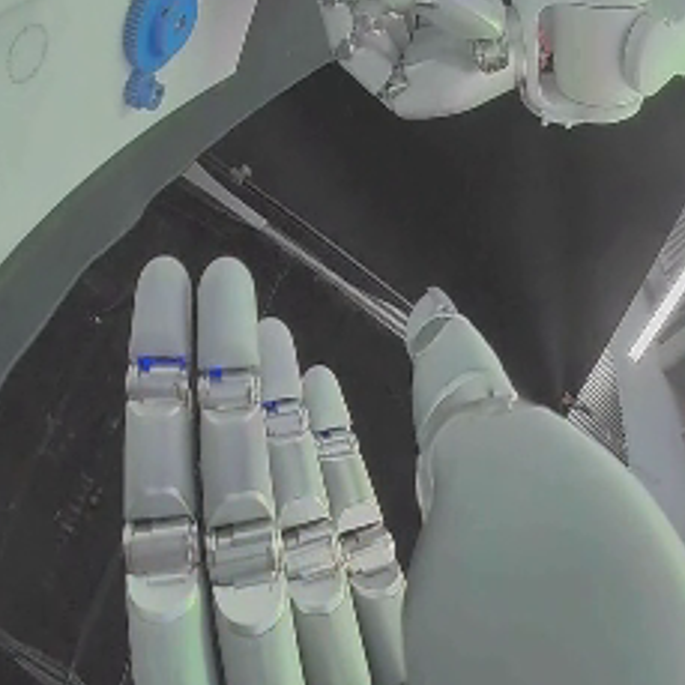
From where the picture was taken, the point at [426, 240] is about 46.0 in away.
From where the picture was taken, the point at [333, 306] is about 39.7 in away.
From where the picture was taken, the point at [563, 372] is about 49.3 in away.
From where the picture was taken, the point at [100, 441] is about 28.4 in away.
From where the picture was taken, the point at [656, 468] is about 64.4 in away.
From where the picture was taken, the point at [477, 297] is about 47.3 in away.
